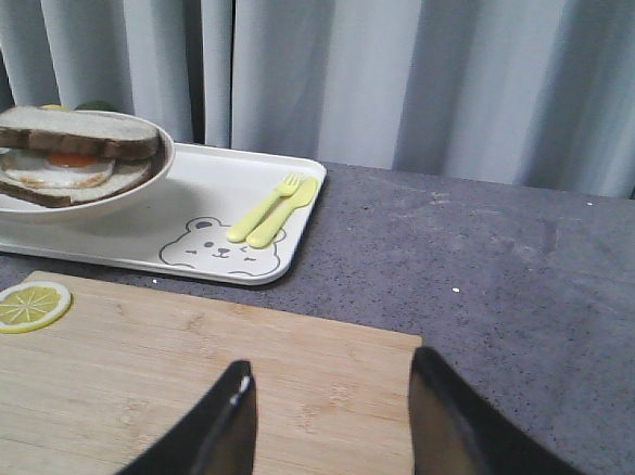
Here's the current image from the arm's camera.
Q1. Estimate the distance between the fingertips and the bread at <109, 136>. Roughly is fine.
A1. 44 cm

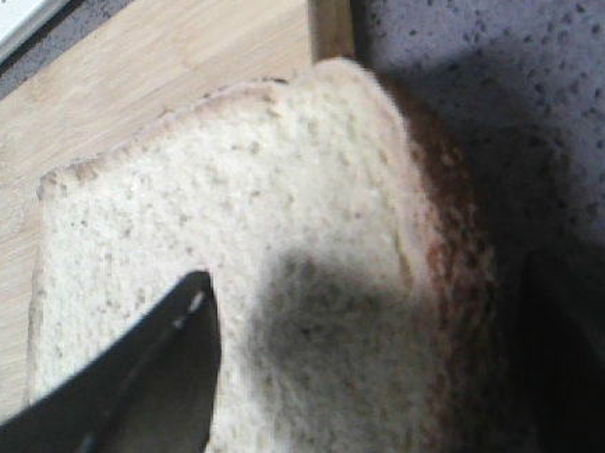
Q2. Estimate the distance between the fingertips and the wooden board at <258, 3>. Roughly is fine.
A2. 10 cm

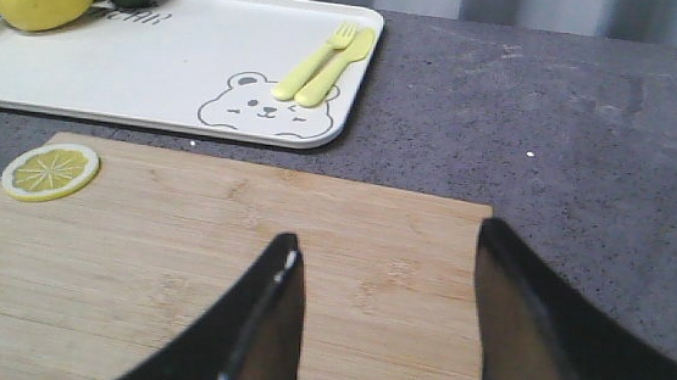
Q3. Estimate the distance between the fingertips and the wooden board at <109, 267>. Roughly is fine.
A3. 29 cm

